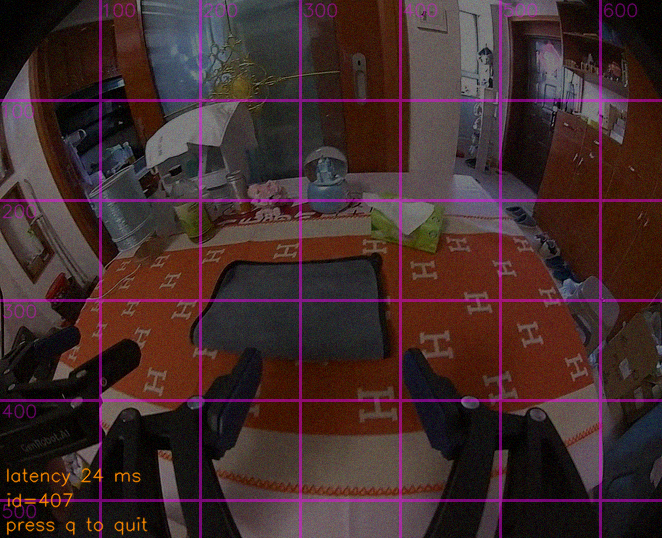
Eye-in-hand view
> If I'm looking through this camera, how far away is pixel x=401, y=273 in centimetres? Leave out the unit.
43.0
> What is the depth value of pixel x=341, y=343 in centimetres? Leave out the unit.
33.1
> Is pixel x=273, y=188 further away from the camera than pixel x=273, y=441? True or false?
true
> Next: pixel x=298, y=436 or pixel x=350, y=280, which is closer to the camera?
pixel x=298, y=436
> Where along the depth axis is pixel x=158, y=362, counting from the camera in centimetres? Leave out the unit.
34.4
